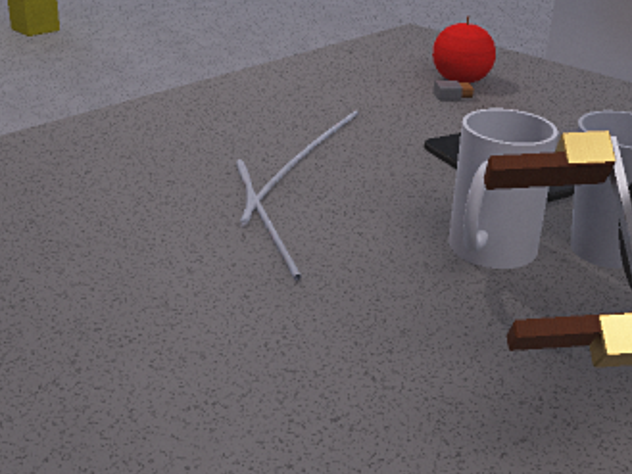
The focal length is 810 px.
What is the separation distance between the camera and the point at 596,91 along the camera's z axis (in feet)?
3.08

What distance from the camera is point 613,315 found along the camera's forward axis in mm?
381

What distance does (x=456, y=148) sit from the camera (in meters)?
0.75

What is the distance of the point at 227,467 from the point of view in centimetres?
42.1

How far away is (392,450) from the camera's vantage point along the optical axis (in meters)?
0.43

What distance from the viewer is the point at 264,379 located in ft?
1.57

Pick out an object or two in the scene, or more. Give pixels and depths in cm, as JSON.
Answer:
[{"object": "mug", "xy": [500, 210], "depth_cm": 56.3}]

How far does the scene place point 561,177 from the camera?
0.43 m

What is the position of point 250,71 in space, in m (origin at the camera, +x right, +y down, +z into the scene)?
(-0.077, -0.195, 0.950)

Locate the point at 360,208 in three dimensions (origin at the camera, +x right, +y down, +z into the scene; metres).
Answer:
(0.036, -0.024, 0.662)

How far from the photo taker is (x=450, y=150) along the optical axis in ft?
2.46
